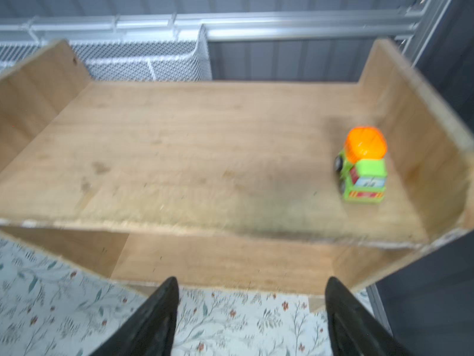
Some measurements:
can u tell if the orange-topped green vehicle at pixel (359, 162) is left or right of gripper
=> right
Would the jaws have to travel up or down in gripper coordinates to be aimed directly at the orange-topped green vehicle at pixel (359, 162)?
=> up
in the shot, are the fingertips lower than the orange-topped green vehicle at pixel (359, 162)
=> yes
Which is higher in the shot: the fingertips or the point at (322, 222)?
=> the point at (322, 222)
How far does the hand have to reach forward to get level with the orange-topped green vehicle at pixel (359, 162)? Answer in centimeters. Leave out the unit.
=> 7.3
